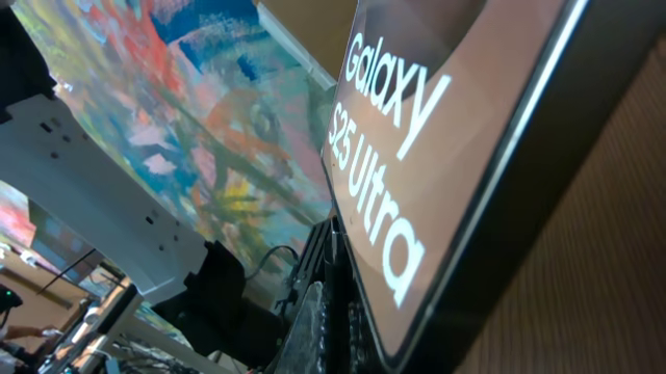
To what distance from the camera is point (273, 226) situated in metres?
1.294

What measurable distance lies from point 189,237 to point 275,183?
77.4 cm

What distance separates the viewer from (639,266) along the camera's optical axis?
0.214 metres

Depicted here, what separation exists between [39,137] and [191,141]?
35.31 inches

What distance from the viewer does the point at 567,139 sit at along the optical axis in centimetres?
3.2

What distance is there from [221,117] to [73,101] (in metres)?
0.600

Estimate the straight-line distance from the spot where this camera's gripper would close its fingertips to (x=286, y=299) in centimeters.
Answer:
37.5

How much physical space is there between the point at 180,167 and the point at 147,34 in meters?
0.485

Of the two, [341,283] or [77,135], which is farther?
[77,135]

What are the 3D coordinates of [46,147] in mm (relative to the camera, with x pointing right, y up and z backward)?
(-218, 29, -257)

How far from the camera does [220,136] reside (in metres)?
1.055

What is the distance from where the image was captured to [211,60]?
877mm

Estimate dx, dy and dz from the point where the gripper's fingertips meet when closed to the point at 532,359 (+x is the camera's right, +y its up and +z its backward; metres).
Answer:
(0.135, -0.082, -0.128)

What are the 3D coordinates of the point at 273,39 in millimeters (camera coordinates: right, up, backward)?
(-132, 340, -785)

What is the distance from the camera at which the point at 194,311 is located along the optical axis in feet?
1.118

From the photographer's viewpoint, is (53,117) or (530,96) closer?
(530,96)

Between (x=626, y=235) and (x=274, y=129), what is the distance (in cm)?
84.1

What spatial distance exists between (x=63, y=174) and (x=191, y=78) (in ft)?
2.468

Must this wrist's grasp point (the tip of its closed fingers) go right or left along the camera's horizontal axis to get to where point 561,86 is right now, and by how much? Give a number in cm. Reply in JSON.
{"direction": "right", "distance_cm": 2.1}

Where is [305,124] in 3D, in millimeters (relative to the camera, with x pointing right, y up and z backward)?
(-66, 166, -917)

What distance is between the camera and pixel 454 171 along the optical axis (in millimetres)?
39

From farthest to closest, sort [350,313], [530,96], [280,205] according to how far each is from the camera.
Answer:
[280,205] > [350,313] > [530,96]

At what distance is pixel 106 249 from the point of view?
290mm

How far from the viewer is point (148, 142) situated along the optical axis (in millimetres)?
1191

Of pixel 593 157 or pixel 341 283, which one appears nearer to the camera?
pixel 341 283

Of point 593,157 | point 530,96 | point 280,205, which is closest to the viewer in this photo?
point 530,96

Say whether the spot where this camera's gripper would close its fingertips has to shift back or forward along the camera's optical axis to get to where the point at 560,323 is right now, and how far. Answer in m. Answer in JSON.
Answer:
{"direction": "forward", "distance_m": 0.131}
